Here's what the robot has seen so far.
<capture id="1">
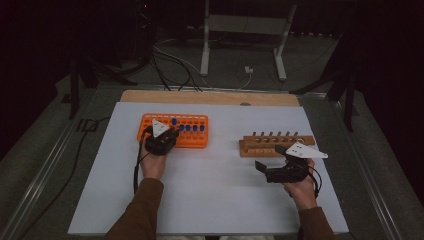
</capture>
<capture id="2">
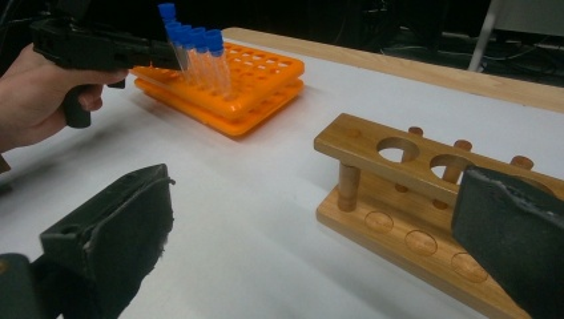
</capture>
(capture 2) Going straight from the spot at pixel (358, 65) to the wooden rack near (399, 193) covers 303 millimetres.
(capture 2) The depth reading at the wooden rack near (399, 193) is 225 millimetres.
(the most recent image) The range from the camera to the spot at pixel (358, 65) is 469 millimetres.
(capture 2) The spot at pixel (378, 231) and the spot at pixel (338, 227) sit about 30 millimetres from each other.
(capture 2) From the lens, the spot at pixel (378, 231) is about 204 millimetres away.
